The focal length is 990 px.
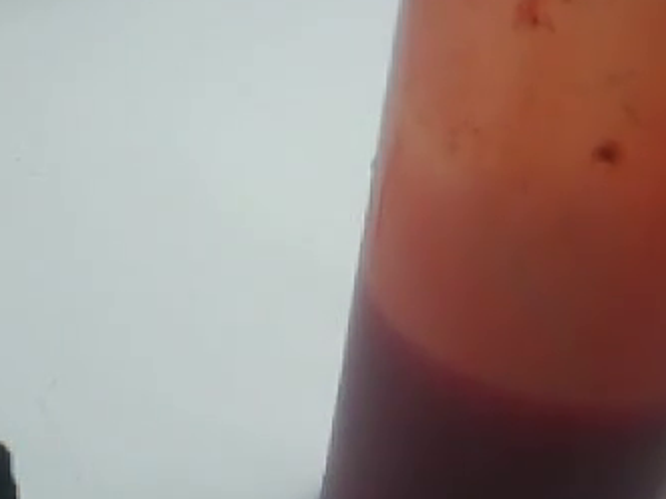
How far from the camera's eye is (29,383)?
25.9 centimetres

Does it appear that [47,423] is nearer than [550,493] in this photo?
No

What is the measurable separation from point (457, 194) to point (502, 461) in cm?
4.9

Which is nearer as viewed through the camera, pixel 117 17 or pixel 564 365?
pixel 564 365

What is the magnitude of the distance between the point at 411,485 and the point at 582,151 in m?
0.076

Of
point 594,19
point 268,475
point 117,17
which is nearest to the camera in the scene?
point 594,19

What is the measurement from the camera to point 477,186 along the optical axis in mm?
142

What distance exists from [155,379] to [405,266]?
123mm

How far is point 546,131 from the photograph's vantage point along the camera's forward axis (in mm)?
131

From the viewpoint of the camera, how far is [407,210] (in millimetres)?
157

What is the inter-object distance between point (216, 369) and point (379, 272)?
0.112 metres

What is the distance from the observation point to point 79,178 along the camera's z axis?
1.112 feet

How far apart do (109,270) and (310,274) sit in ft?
0.196

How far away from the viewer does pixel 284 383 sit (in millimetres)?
269

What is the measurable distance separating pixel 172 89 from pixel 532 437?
269mm

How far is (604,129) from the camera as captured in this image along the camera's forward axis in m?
0.128

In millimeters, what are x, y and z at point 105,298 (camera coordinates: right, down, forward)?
(-65, 14, 290)

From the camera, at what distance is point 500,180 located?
0.456 ft

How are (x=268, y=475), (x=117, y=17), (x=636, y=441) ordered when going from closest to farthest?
(x=636, y=441) → (x=268, y=475) → (x=117, y=17)

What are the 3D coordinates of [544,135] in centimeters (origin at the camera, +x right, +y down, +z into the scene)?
(2.8, -1.5, 13.2)

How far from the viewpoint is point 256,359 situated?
0.275 metres

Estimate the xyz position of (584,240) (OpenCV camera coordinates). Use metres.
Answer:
(0.036, -0.001, 0.138)

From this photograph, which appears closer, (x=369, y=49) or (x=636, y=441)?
(x=636, y=441)
